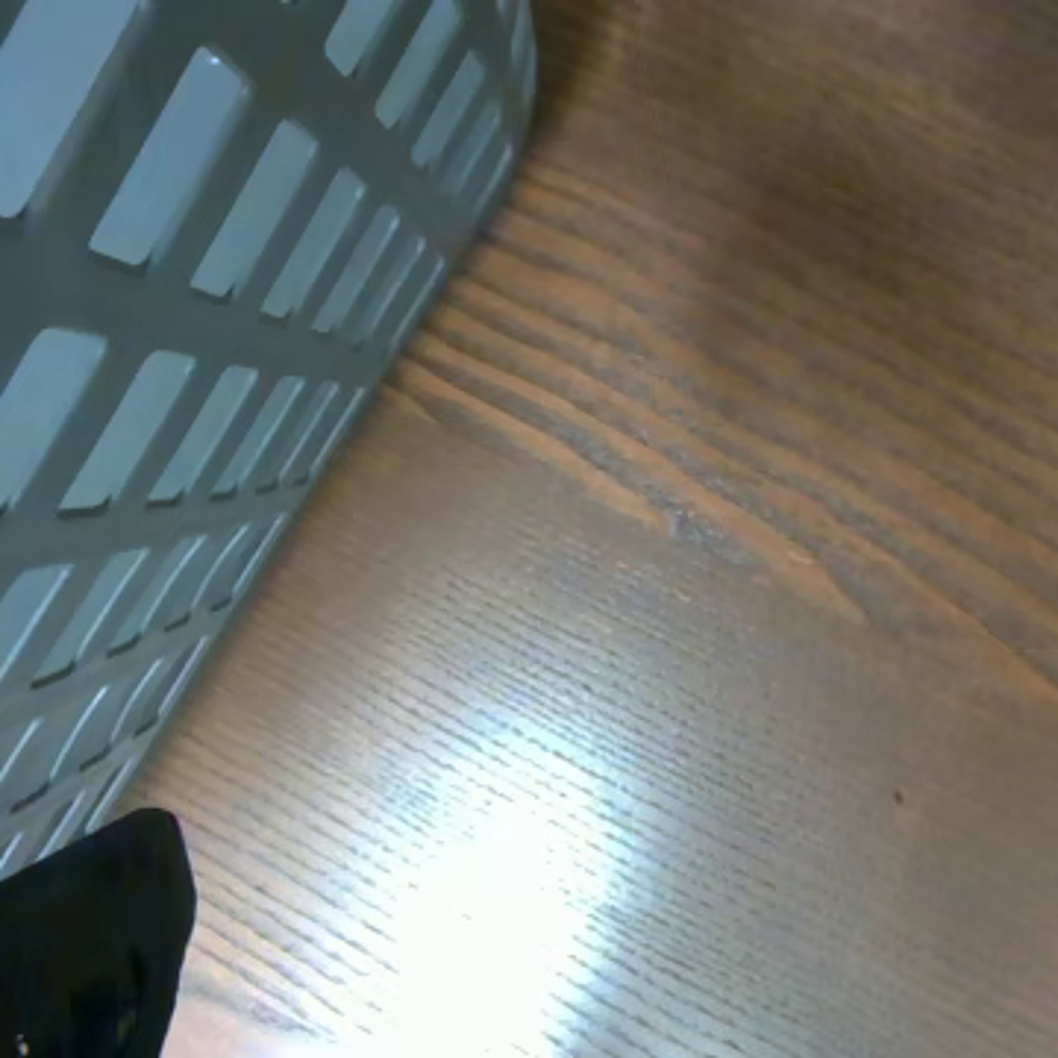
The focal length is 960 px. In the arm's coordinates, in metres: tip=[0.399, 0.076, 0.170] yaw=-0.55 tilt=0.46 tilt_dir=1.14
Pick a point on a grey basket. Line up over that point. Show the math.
Grey basket: at (89, 221)
Spot straight below the gripper: (674, 649)
Error right in the image ≈ -0.060 m
Error up in the image ≈ 0.067 m
Image right, in the arm's axes = (cos(yaw), sin(yaw)) = (cos(-0.55), sin(-0.55)) = (0.853, -0.523)
Image up, in the arm's axes = (-sin(yaw), cos(yaw)) = (0.523, 0.853)
Move = error right × image right + error up × image up = -0.060 × (0.853, -0.523) + 0.067 × (0.523, 0.853) = (-0.016, 0.089) m
Goal = tip + move = (0.399, 0.076) + (-0.016, 0.089) = (0.383, 0.165) m
Distance to move = √((-0.016)² + 0.089²) = 0.090 m
Lined up before the move (within 0.02 m)? 0.090 ≥ 0.02, so no
